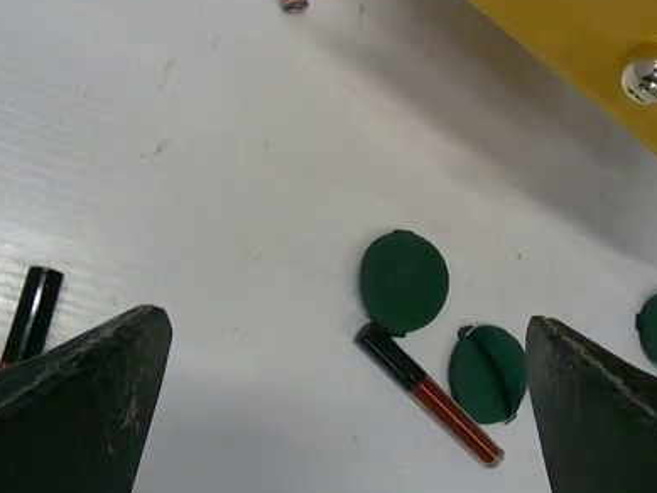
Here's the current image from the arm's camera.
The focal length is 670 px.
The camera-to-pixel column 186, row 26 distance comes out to 0.314 m.
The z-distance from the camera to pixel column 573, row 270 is 0.393 m.
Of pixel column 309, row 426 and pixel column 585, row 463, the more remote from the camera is pixel column 309, row 426.
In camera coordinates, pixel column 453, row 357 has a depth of 0.346 m.
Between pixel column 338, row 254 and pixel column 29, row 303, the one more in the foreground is pixel column 29, row 303.
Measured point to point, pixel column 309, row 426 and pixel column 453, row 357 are 0.086 m apart.
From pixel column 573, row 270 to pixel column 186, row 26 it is 0.257 m.
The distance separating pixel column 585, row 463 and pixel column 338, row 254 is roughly 0.229 m.
